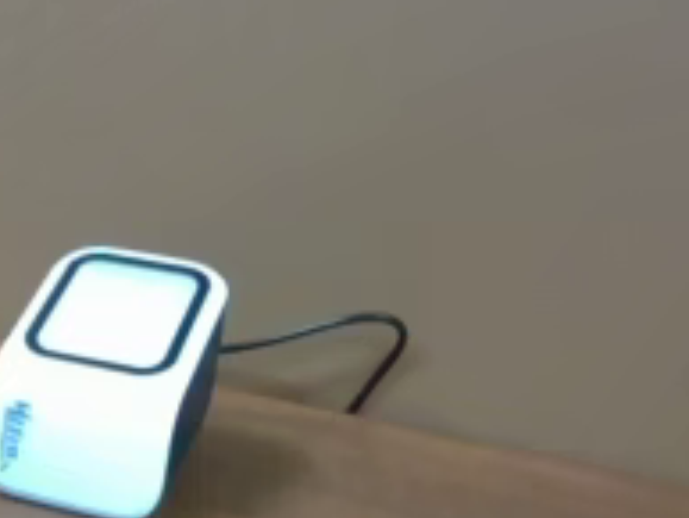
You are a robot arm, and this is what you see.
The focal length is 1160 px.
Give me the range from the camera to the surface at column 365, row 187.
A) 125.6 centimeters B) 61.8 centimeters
B)
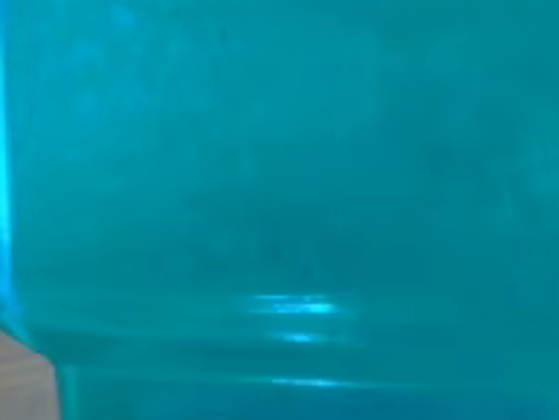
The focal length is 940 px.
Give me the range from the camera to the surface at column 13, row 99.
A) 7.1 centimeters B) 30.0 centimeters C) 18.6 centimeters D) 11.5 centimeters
A)
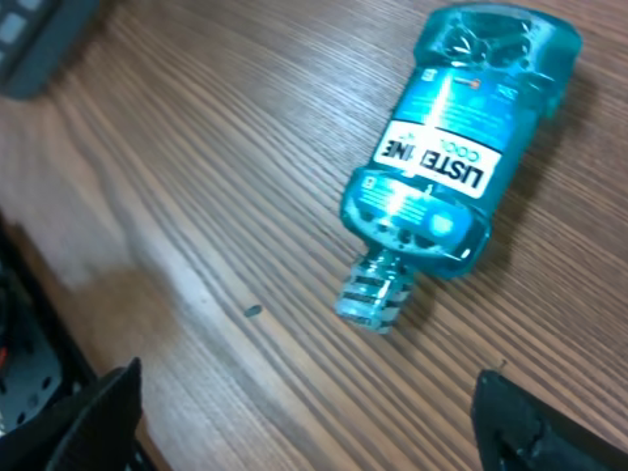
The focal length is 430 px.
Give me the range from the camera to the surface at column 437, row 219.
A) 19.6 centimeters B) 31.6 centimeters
A)
